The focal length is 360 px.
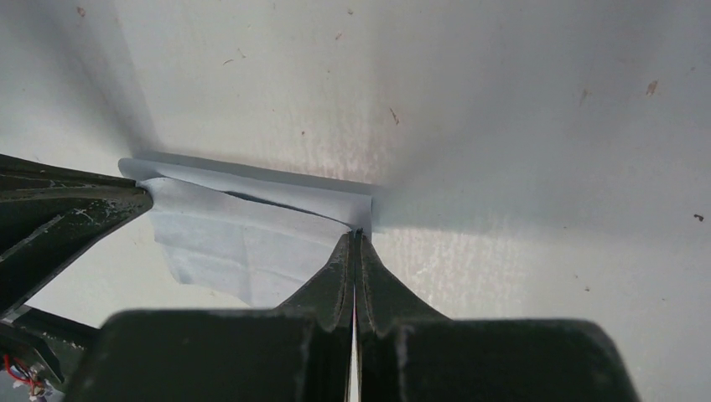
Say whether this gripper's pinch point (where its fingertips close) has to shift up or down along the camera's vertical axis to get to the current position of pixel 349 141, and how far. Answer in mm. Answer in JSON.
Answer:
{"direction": "up", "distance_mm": 40}

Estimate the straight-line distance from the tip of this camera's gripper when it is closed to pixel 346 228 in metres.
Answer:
0.013

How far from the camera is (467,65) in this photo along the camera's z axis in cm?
11.5

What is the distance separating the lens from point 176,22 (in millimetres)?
142

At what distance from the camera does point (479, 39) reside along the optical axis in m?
0.110

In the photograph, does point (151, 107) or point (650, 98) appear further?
point (151, 107)

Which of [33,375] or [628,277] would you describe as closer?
[628,277]

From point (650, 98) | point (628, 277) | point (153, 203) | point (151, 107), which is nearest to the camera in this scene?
point (650, 98)

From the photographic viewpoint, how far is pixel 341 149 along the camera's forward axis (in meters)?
0.146

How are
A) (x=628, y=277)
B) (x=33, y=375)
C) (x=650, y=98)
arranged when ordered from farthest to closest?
(x=33, y=375), (x=628, y=277), (x=650, y=98)

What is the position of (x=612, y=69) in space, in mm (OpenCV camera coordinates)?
(73, -38, 102)

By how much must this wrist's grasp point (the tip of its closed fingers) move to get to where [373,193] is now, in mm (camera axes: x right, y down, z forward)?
(8, -20, 1)

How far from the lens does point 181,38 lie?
5.71 inches

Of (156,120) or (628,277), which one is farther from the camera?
(156,120)

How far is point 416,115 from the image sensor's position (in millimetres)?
129

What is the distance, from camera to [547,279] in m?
0.143

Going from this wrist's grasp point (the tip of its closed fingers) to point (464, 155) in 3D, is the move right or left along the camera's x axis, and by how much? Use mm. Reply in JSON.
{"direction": "right", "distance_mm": 39}

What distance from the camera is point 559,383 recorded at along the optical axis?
0.029m

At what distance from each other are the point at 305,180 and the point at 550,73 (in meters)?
0.100

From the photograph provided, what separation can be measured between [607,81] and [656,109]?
0.63 inches

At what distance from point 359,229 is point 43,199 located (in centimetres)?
12.5

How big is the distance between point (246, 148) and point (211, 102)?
0.024 m

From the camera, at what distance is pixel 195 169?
6.99 inches

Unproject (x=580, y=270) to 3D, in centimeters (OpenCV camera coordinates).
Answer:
(8.4, 2.6, 13.6)

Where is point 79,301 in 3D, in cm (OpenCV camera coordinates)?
(-23.9, 8.6, 30.6)

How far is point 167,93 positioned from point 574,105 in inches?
6.37

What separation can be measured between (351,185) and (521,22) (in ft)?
0.272
